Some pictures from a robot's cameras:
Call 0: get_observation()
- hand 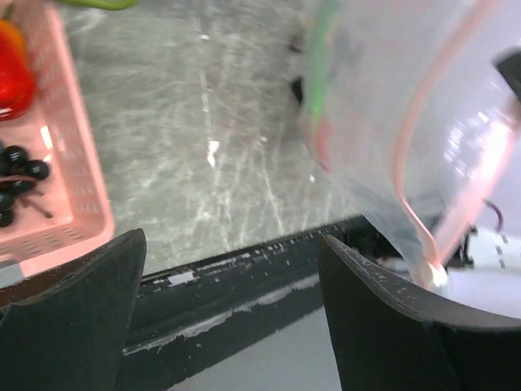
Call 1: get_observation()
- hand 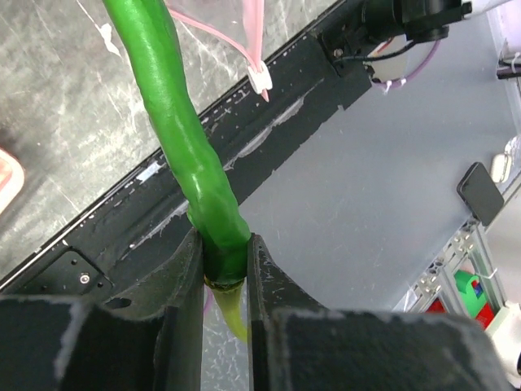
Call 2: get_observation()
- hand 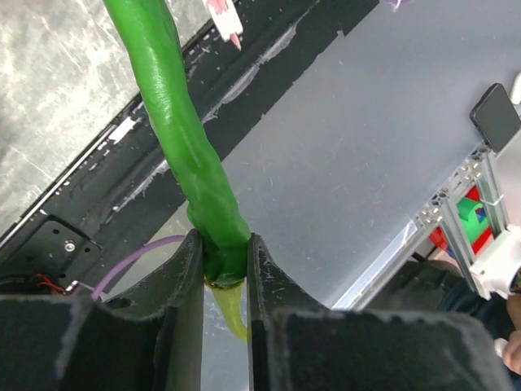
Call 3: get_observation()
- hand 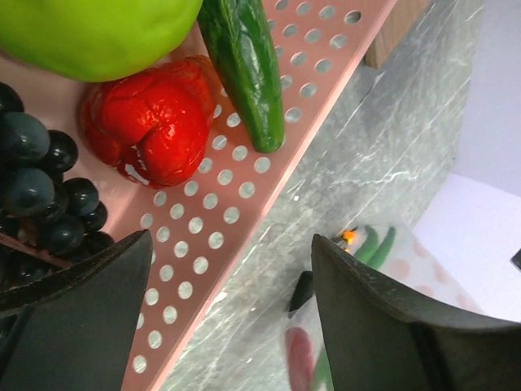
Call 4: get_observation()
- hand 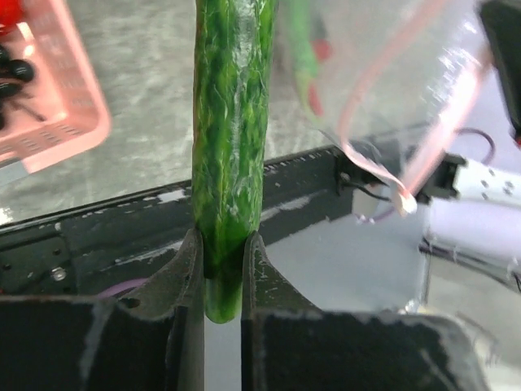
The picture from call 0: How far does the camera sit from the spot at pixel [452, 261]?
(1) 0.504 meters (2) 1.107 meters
1
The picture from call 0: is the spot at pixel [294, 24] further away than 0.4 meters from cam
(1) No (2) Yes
2
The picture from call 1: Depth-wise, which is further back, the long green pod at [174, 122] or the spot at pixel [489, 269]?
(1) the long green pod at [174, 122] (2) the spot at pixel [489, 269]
2
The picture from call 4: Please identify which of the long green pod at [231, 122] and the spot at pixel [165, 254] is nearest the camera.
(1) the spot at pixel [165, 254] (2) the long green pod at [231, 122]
2
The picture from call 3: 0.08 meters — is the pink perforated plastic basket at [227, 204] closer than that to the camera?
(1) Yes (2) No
2
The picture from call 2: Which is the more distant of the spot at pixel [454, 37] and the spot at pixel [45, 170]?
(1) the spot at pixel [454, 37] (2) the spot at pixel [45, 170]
1
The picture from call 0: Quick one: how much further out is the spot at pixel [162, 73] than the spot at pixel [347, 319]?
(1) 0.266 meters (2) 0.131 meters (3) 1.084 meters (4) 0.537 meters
1
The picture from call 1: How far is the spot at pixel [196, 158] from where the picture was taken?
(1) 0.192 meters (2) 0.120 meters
2
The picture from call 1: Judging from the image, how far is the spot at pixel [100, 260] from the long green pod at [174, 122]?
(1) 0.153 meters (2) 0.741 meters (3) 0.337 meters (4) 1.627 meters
3
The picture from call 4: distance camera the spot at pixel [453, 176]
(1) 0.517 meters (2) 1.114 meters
1
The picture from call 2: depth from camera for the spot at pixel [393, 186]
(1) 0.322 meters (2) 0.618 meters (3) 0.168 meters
2
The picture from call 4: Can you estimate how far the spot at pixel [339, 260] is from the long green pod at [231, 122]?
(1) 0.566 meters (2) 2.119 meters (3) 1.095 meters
1
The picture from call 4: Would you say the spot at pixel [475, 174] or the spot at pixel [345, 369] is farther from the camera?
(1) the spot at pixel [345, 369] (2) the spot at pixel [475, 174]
2
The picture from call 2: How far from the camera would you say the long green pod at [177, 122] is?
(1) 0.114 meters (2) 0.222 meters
1
